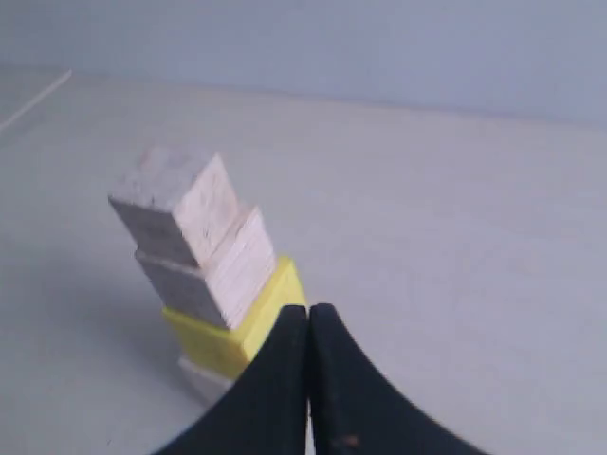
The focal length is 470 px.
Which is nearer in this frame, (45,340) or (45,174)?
(45,340)

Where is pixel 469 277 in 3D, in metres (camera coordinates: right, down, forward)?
(0.151, 0.061, 0.421)

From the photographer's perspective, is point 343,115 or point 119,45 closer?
point 343,115

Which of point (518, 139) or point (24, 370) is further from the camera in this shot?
point (518, 139)

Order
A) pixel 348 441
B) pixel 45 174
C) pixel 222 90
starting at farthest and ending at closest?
pixel 222 90 → pixel 45 174 → pixel 348 441

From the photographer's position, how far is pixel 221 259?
240 millimetres

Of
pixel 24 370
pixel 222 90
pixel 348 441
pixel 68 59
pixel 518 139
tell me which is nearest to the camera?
pixel 348 441

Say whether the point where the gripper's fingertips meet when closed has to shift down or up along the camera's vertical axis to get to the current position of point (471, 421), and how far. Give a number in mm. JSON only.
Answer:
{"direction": "down", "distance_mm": 120}

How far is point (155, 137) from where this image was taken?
681 millimetres

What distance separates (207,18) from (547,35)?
428 mm

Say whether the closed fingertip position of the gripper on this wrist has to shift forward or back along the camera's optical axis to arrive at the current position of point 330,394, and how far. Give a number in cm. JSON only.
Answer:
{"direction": "back", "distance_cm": 4.3}

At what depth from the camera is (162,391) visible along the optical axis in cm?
40.4

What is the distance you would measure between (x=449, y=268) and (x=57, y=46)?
79.8cm

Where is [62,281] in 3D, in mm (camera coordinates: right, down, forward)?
(-263, 79, 517)

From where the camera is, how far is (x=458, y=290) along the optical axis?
1.358ft

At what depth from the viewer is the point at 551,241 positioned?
0.43m

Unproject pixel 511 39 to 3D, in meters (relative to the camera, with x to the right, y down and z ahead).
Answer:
(0.214, -0.173, 0.481)

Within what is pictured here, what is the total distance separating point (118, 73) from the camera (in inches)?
32.86

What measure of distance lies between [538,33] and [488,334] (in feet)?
0.98

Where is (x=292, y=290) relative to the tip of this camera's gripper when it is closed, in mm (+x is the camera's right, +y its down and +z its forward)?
(-7, 18, 176)

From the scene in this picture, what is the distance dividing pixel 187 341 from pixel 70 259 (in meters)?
0.31

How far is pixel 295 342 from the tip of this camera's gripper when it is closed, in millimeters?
27

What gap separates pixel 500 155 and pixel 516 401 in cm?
27.2

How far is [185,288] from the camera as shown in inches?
9.81

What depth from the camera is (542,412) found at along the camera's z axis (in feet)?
1.10

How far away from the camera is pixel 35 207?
2.037 ft

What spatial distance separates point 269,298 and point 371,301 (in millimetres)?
171
